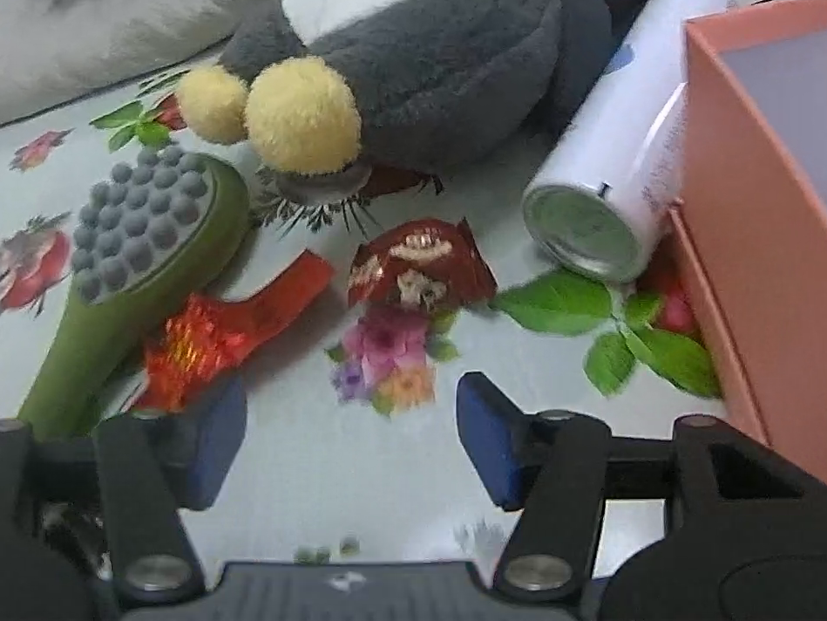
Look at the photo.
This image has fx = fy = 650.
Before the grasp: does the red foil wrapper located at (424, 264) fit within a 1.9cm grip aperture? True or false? False.
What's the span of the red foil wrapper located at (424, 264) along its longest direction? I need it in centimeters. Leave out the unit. 6.0
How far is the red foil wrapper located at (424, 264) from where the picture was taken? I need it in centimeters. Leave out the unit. 27.1
